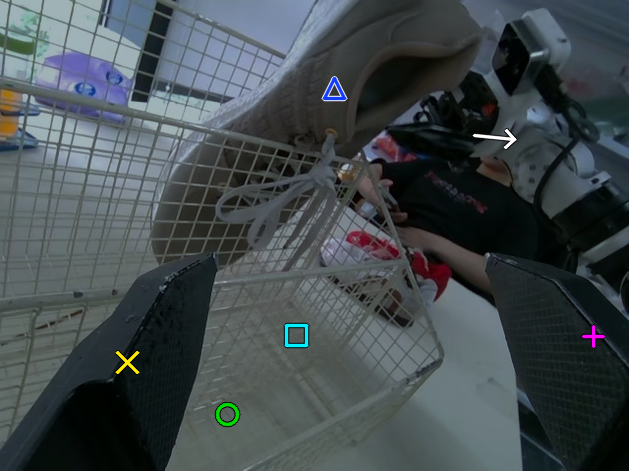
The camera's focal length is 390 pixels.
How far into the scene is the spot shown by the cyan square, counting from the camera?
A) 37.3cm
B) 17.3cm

A

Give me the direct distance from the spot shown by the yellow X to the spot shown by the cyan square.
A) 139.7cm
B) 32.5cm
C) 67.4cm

B

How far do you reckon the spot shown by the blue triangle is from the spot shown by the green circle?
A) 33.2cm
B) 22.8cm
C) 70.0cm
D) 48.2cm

B

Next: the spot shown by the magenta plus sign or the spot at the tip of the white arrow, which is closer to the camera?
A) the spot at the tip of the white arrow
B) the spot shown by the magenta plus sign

B

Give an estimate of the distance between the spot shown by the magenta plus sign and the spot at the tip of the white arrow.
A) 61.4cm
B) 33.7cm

B

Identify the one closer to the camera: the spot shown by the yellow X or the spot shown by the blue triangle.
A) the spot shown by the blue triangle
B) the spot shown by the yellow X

B

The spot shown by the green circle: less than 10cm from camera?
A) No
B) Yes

A

